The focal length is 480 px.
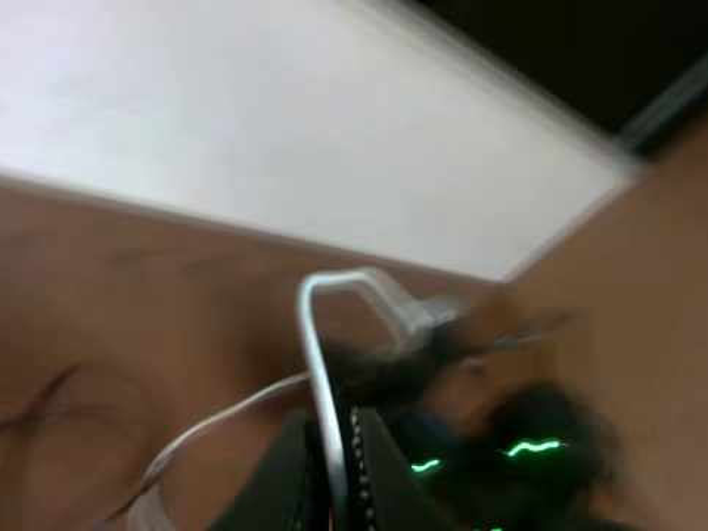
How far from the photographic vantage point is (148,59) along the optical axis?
0.489m

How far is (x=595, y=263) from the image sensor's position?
100.3cm

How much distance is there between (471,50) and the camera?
63.3 cm

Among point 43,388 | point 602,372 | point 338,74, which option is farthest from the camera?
point 602,372

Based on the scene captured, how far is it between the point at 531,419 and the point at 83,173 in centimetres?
55.8

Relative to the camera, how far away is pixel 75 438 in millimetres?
429

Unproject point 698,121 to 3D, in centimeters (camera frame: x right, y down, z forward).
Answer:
(62.2, -26.1, 88.8)

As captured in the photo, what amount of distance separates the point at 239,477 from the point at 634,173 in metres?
0.912

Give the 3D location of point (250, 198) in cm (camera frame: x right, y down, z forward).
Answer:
(-15.3, -9.8, 69.6)

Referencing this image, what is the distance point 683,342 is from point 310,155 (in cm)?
73.4

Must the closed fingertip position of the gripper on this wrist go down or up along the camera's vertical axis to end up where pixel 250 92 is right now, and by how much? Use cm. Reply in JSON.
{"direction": "up", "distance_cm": 23.9}

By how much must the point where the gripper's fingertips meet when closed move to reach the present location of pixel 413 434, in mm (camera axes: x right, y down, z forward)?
(48, 88, 251)

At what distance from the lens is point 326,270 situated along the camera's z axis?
816 mm

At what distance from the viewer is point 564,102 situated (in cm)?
78.1

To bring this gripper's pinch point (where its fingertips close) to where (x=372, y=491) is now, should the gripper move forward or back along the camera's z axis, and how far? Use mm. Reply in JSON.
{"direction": "back", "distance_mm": 35}

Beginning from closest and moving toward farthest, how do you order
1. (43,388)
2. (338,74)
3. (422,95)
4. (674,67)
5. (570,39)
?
(43,388) → (338,74) → (422,95) → (570,39) → (674,67)

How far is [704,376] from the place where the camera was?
0.840m

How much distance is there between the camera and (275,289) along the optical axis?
28.05 inches

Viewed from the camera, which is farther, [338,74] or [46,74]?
[338,74]

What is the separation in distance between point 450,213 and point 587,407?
489mm

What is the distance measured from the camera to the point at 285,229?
77.8 cm

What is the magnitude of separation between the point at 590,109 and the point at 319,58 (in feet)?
1.670

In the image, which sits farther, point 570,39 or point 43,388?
point 570,39

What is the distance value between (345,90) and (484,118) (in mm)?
238

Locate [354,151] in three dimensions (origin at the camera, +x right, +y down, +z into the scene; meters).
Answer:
(0.000, -0.164, 0.690)

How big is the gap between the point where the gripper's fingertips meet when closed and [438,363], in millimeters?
270

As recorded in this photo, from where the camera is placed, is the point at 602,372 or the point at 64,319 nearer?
the point at 64,319
